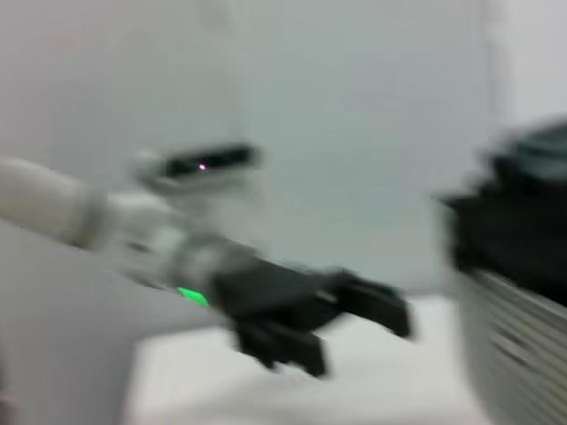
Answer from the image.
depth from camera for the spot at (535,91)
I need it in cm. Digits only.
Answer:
69.6
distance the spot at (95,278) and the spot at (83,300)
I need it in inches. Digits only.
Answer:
1.4
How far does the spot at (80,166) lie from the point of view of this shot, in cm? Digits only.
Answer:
73.8
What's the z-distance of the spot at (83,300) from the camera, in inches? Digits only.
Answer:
29.9
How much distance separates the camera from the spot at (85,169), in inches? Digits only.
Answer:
29.1
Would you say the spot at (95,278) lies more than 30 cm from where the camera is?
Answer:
Yes.
